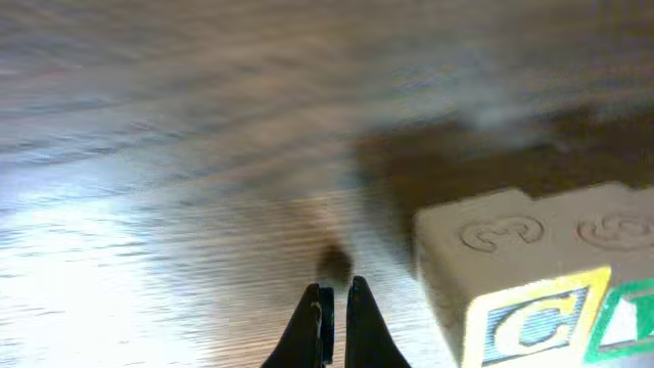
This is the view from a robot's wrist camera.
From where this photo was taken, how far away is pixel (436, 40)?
around 6.8 centimetres
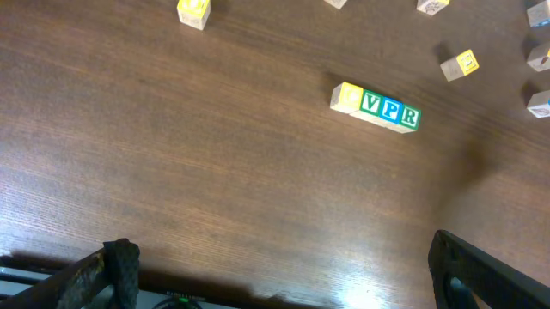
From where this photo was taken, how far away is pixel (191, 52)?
around 34.7 centimetres
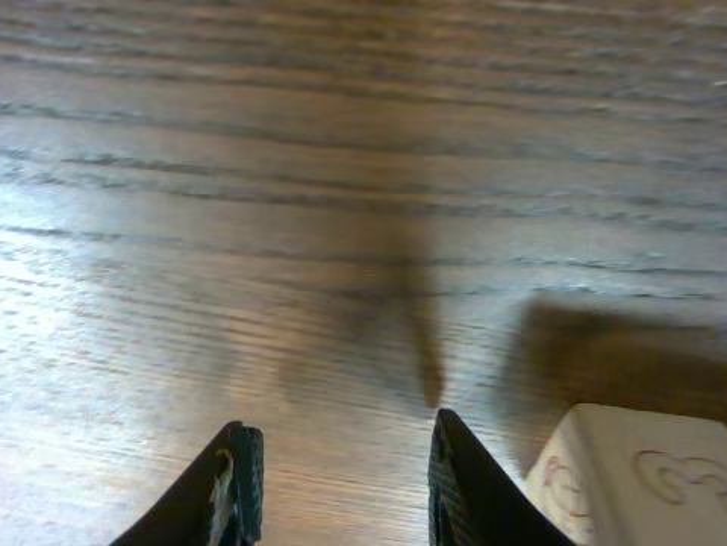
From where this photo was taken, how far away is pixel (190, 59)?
around 6.6 centimetres
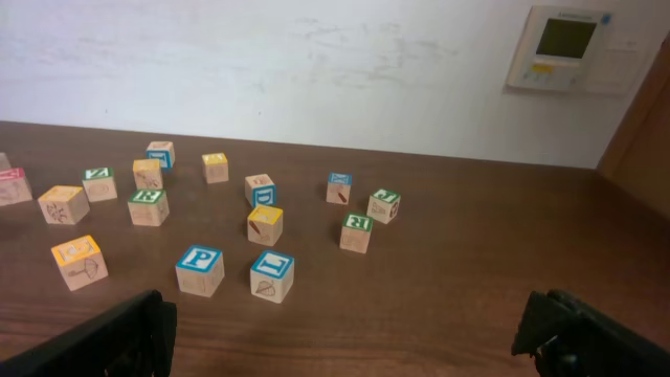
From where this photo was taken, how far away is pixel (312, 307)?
around 30.7 centimetres
